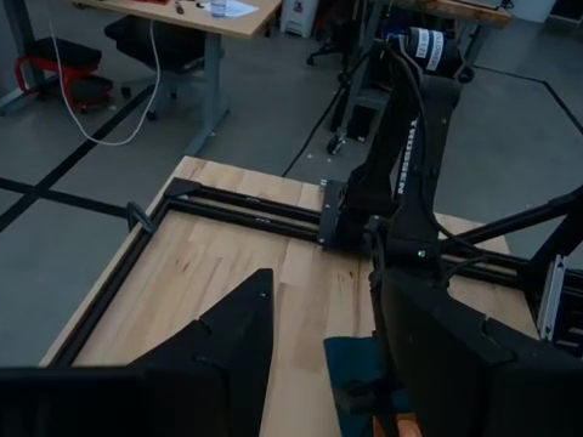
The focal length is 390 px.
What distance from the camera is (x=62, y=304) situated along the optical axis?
1539 millimetres

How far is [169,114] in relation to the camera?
274.3 centimetres

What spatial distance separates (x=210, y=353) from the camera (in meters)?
0.061

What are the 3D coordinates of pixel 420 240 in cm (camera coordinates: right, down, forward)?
(15.3, 2.7, 46.2)

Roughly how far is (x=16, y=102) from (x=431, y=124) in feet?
9.490

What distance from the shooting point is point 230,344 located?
6.5cm

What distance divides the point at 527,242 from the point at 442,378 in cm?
235.4

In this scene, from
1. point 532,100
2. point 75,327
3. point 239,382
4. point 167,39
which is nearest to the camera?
point 239,382

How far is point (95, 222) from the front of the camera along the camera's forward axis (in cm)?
188.8

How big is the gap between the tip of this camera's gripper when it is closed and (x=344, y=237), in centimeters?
65.9

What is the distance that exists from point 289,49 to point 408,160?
4.059 m

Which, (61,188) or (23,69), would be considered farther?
(23,69)

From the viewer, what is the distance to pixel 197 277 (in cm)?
67.7

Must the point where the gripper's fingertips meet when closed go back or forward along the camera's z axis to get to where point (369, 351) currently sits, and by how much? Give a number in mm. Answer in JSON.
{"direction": "forward", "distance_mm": 507}

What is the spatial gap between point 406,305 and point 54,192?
2286 mm

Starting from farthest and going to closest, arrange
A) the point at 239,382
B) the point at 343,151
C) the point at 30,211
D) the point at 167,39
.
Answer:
the point at 343,151 > the point at 167,39 > the point at 30,211 > the point at 239,382

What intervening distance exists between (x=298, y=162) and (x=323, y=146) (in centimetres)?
29.4

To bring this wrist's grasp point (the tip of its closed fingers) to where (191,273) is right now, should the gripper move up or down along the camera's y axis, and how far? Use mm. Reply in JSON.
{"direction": "down", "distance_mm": 76}

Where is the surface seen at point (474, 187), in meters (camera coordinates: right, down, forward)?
(1.208, -0.205, 2.582)

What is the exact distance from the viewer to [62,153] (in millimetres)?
2253

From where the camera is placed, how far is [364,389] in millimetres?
462

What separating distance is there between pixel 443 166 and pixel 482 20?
941 mm

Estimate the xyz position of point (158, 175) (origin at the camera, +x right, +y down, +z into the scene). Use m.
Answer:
(-0.754, -0.244, 2.232)

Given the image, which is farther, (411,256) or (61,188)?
(61,188)

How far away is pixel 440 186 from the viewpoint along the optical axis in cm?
253.2

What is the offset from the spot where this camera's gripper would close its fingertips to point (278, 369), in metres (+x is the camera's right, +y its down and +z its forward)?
(-0.030, 0.203, 0.467)

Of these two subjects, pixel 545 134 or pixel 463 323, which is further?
pixel 545 134
